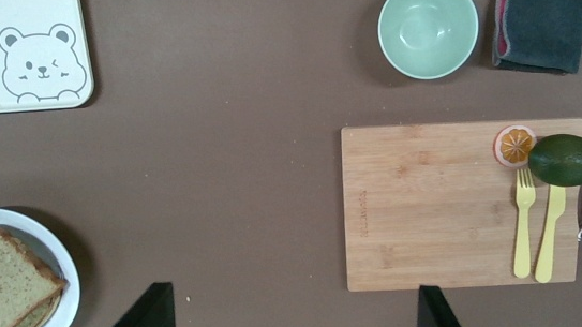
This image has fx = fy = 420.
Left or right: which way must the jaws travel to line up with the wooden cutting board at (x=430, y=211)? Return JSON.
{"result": "right"}
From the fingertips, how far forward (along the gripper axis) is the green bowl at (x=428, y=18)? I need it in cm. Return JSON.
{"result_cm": 38.4}
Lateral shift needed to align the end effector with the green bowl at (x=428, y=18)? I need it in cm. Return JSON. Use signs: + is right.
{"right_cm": 14.2}
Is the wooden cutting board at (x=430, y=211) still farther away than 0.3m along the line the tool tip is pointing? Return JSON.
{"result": true}
